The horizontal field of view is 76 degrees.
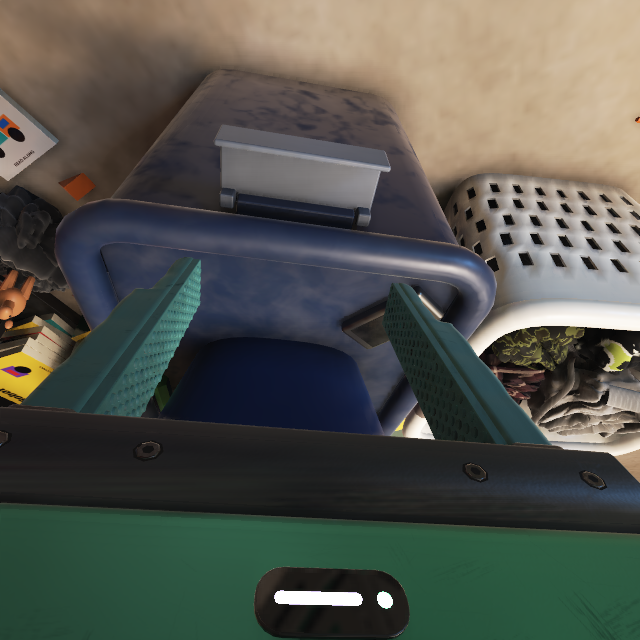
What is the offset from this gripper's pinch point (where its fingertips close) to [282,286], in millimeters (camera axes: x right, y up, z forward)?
(-24, 18, 181)

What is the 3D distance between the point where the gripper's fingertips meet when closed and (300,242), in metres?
0.123

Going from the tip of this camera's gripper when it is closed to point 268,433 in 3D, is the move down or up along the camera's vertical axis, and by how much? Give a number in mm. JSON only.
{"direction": "down", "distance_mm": 35}

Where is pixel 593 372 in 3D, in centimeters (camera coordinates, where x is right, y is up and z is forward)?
(42.5, -8.2, 63.3)

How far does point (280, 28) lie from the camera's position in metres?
0.536

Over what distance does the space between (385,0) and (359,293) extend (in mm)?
396

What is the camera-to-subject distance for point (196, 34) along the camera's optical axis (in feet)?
1.782

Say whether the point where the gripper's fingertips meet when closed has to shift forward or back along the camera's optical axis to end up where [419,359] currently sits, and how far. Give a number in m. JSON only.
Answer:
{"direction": "back", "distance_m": 0.049}

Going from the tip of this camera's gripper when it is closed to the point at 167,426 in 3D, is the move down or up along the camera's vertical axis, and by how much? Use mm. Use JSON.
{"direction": "down", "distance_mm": 33}

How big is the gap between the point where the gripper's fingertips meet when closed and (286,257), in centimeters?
12.6

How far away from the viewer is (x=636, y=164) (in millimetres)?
685

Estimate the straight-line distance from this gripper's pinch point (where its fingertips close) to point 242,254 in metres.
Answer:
0.134

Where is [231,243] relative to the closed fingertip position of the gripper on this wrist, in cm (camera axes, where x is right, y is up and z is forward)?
(-5.7, 4.6, 10.9)

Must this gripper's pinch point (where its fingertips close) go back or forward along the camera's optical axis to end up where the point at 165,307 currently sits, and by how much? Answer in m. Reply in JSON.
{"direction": "back", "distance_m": 0.064}

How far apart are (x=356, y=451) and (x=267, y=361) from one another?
1.176ft

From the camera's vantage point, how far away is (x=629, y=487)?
3.07 inches

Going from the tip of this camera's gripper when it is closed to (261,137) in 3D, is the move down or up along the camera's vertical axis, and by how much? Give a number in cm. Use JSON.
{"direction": "up", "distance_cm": 12.2}

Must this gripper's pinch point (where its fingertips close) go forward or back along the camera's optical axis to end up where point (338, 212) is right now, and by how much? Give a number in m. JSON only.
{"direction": "forward", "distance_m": 0.139}

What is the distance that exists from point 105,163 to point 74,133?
0.196 ft

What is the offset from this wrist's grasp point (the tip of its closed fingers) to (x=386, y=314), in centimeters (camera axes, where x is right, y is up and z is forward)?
(4.7, -1.1, 0.3)
